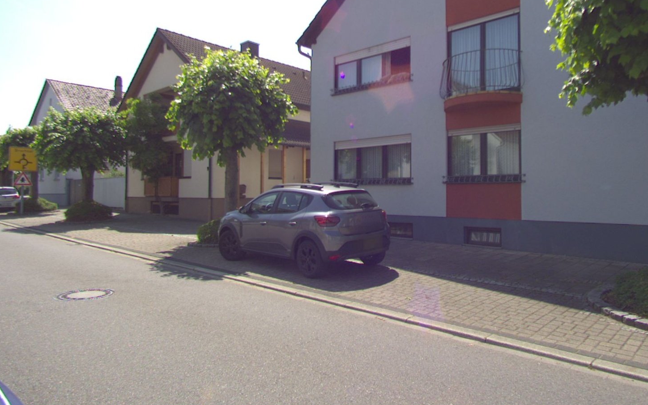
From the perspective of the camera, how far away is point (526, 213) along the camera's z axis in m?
9.72

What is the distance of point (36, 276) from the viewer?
861 cm

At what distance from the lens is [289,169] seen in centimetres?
2192

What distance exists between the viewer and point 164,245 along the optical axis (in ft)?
43.8

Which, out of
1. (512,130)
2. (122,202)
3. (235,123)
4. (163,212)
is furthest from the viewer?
(122,202)

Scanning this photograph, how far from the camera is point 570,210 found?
29.8 feet

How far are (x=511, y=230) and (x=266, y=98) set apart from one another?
23.9 ft

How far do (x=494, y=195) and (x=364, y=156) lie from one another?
14.7ft

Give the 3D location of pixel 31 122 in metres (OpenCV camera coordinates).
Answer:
(-24.34, -6.60, 39.02)

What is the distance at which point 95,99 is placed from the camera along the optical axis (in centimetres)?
3732

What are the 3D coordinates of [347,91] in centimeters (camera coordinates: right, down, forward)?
(78, -347, 1407)

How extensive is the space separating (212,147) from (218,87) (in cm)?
149

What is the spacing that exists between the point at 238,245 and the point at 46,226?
633 inches

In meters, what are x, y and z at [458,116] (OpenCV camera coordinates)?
(3.39, -2.10, 10.90)

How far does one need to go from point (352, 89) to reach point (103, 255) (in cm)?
835

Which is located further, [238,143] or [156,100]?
[156,100]

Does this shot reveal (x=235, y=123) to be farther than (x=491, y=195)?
Yes

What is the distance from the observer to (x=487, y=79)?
9.66m

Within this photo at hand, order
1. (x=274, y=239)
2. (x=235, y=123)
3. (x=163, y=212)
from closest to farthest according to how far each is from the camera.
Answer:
(x=274, y=239) → (x=235, y=123) → (x=163, y=212)

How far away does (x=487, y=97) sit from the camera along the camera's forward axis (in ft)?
31.6

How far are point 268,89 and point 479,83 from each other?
590cm

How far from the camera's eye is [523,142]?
9740 millimetres

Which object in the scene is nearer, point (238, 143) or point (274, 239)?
point (274, 239)
